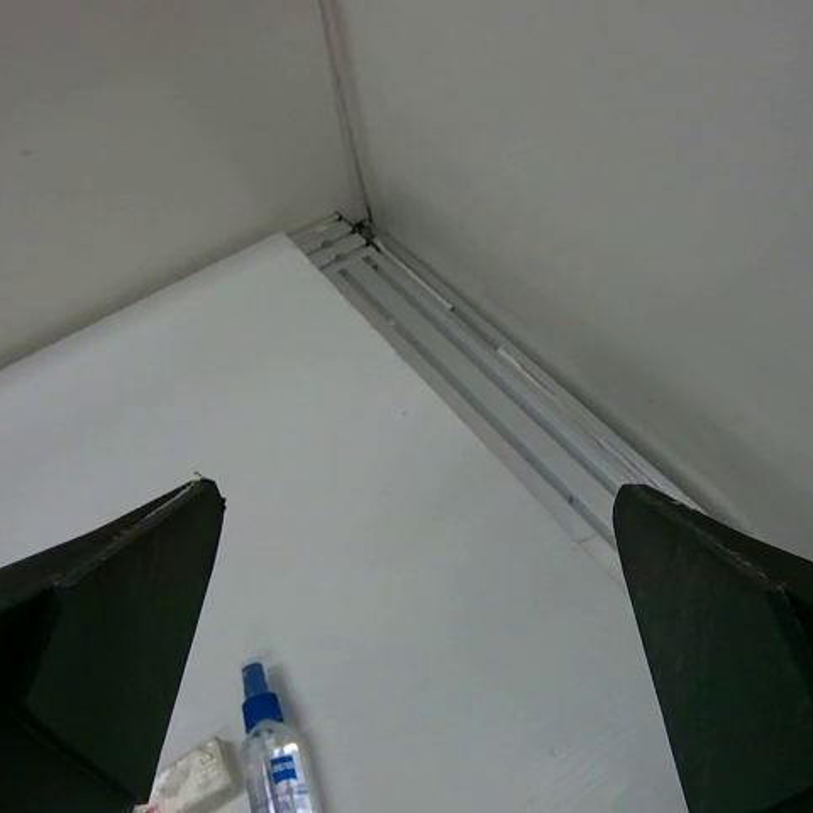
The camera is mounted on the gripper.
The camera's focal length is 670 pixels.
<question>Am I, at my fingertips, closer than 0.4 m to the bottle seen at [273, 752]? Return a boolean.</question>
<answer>True</answer>
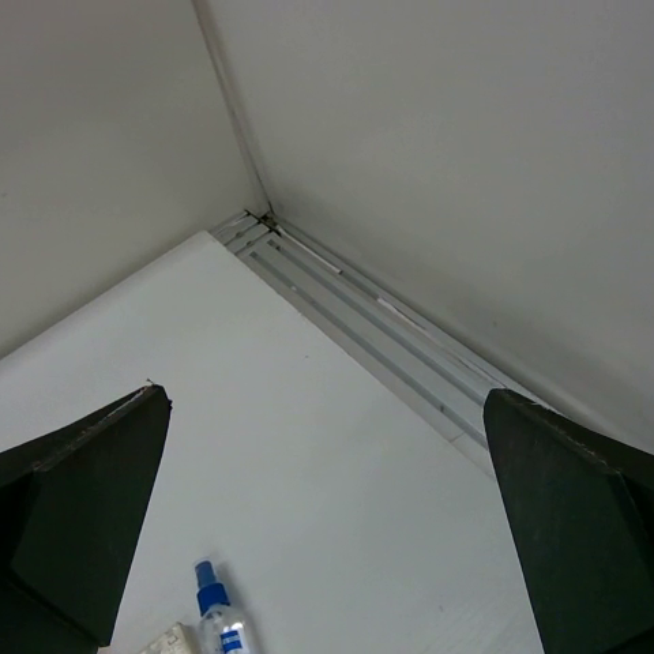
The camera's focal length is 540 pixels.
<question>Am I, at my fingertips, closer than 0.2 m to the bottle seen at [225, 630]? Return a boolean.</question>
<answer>False</answer>
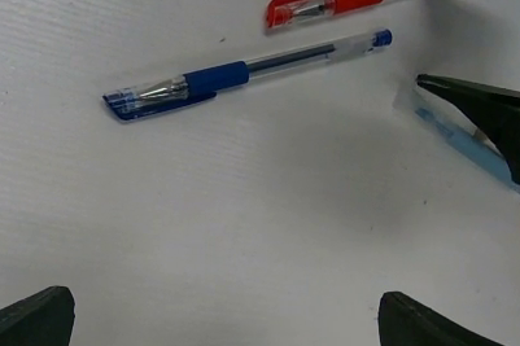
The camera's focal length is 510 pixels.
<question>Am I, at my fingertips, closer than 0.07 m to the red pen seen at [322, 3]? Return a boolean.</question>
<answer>False</answer>
